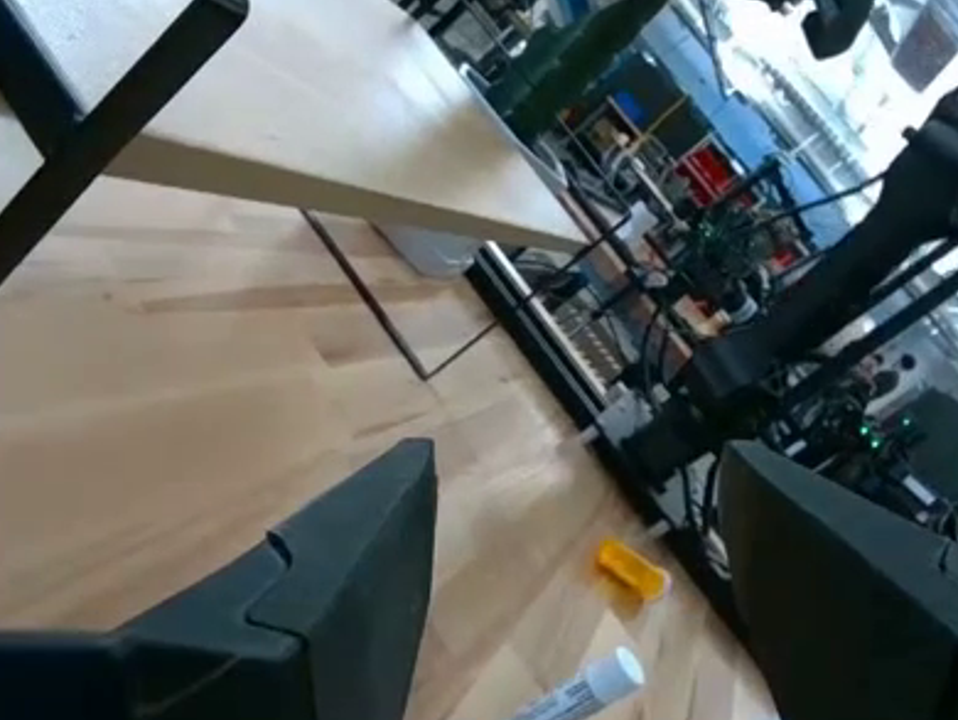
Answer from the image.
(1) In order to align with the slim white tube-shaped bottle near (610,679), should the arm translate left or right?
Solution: right
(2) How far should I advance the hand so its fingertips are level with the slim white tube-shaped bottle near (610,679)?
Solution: 174 mm
